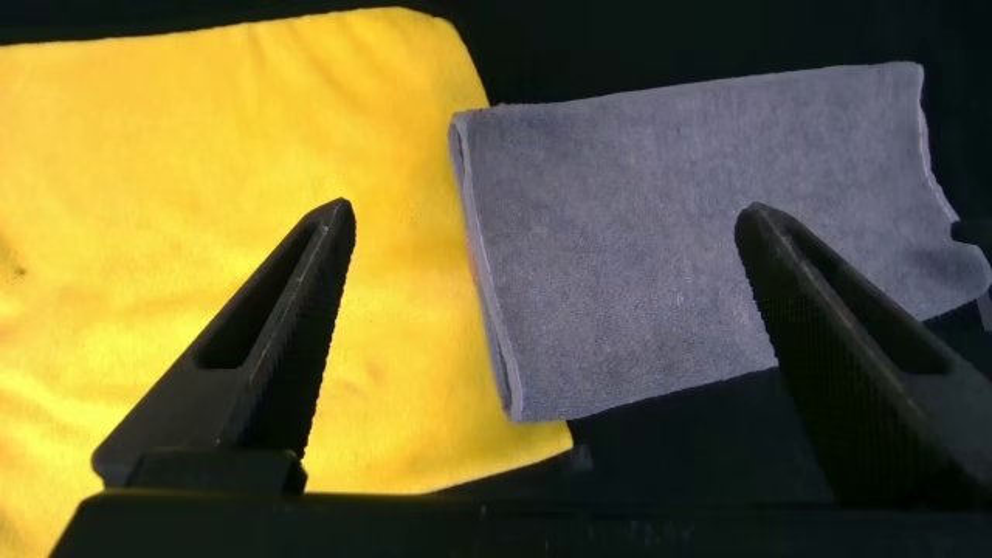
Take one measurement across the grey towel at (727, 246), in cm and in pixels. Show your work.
True size ≈ 18.1 cm
Opposite edges: (696, 85), (751, 369)
Size in pixels = √((751 − 696)² + (369 − 85)²) = 289 px
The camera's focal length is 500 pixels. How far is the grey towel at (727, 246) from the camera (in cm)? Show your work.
Distance = focal length × true size / size in pixels = 500 × 18.1 / 289 = 31.3 cm
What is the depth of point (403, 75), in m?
0.281
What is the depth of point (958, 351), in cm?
32.6
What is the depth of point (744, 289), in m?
0.301
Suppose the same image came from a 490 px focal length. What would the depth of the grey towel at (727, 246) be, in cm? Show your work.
Distance = focal length × true size / size in pixels = 490 × 18.1 / 289 = 30.7 cm
